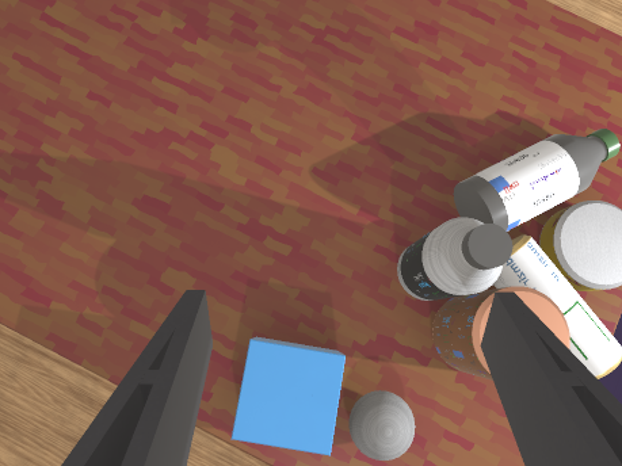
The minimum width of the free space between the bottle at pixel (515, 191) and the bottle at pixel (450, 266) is 1 in.
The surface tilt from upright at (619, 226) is 90 degrees.
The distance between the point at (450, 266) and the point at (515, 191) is 5 in.
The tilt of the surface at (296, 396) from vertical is 90 degrees.
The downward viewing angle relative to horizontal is 79 degrees.
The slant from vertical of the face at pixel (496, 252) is 90 degrees.
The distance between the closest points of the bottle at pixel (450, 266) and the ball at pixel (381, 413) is 4 in.
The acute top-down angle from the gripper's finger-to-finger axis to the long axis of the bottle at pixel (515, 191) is 28 degrees.
